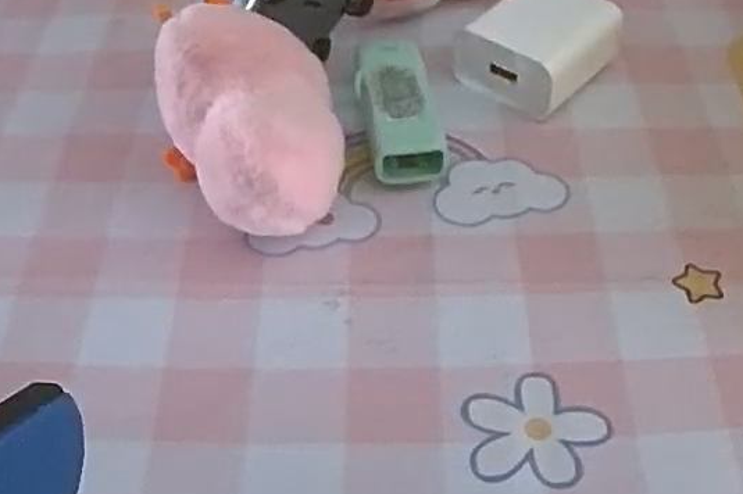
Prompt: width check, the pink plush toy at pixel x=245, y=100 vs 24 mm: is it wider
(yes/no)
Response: Yes

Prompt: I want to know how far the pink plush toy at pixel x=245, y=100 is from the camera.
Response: ~305 mm

